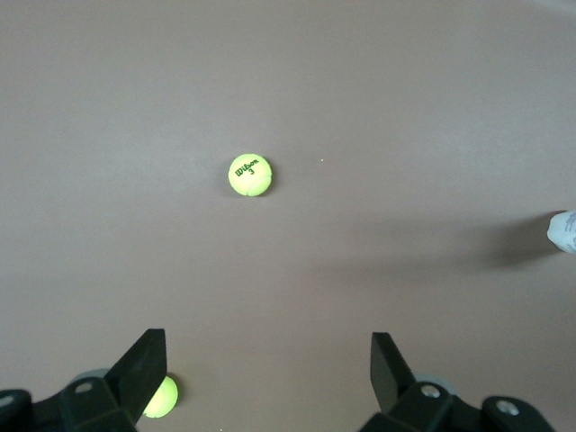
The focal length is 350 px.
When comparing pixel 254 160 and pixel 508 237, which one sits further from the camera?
pixel 508 237

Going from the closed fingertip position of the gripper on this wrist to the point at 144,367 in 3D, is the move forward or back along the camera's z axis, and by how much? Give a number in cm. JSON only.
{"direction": "back", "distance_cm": 3.4}

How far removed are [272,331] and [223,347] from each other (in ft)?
0.309

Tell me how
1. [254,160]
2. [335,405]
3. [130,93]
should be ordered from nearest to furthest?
1. [254,160]
2. [130,93]
3. [335,405]

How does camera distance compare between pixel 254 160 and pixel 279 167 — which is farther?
pixel 279 167

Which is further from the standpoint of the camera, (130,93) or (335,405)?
(335,405)

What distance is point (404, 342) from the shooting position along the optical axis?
0.629 m

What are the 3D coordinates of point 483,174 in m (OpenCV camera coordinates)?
(0.333, -0.079, 0.598)

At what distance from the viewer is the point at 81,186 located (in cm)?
60.6

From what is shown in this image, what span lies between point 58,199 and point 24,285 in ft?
0.563

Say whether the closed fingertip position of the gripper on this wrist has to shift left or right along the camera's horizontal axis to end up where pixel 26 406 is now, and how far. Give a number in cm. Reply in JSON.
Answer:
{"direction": "left", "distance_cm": 6.6}

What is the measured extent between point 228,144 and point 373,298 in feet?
1.219

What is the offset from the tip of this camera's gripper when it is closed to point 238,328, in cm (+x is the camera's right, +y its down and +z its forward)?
(-8.3, 13.5, 46.4)

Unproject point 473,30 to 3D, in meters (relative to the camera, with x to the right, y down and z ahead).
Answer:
(0.304, -0.315, 0.574)

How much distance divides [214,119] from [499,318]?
2.018 ft

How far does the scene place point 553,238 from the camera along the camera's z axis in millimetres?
588

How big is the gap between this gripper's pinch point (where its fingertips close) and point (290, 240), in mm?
448

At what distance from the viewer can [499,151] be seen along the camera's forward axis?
0.594m

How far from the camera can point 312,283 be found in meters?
0.619

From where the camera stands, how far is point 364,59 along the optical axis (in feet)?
1.903

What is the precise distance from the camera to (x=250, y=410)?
2.115 feet

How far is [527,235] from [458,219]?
0.127 m

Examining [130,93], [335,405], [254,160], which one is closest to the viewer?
[254,160]

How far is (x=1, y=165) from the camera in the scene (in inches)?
23.73

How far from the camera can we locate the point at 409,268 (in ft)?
2.018

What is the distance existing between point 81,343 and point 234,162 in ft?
1.447

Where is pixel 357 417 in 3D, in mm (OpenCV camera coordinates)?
(124, 367, 644)
